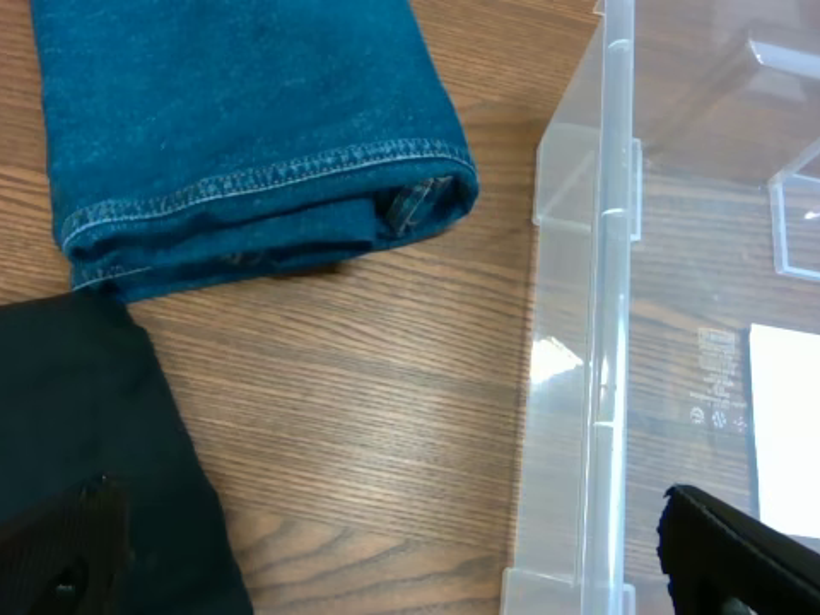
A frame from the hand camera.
What horizontal-and-vertical displacement aligns the gripper with the blue cloth @ 258,152 in millimetres?
Answer:
63 mm left, then 23 mm up
Report the distance the blue cloth @ 258,152 lies ahead of the fingertips along the gripper's heading. Measure in millimetres.
Answer:
199 mm
How far am I from the black cloth @ 50,400, measured at the fingertips in millimetres?
Answer:
224 mm
